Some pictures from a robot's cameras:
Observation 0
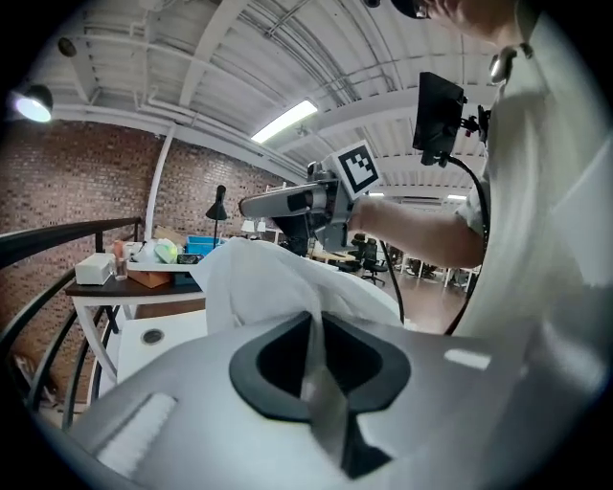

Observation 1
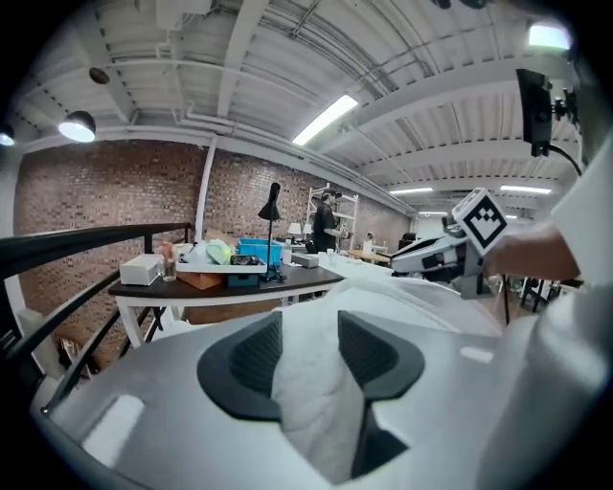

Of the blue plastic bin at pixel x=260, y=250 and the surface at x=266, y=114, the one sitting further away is the surface at x=266, y=114.
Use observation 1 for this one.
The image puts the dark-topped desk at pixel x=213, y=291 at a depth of 0.52 metres.
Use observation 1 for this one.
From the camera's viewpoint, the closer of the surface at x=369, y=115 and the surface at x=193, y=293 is the surface at x=193, y=293.
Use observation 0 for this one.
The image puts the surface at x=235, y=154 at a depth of 2.45 metres.
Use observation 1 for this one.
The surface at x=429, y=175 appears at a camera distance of 3.21 metres.
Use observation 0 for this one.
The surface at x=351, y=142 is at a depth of 2.52 metres.
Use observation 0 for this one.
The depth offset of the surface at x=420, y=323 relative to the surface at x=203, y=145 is -0.27 metres.
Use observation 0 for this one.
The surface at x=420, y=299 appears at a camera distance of 2.58 metres.
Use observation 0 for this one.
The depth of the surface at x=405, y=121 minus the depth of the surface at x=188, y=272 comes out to 1.06 metres.
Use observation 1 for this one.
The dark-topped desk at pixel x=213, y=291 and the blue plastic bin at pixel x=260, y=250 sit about 0.44 metres from each other.
